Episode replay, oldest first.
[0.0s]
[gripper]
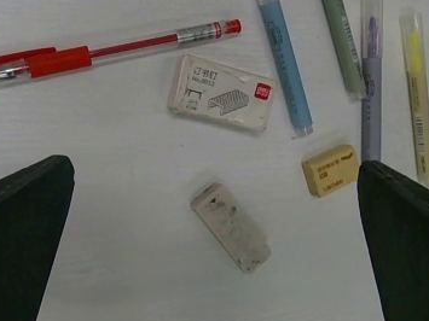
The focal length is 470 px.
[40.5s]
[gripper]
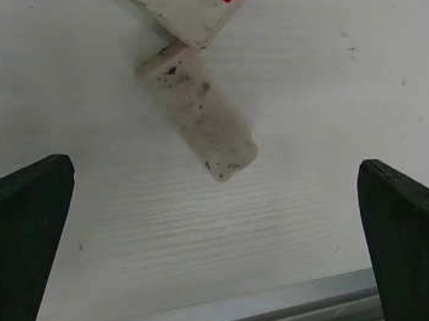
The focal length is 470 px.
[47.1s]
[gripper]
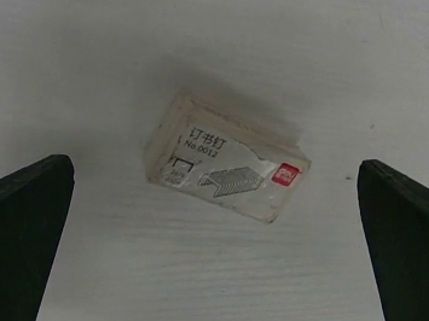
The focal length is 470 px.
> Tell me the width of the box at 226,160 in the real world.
1.2 inches
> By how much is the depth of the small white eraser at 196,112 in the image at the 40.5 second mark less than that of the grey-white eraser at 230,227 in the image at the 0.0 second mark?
4.0 inches
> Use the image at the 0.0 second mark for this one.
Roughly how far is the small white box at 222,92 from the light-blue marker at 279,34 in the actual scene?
2.0 inches
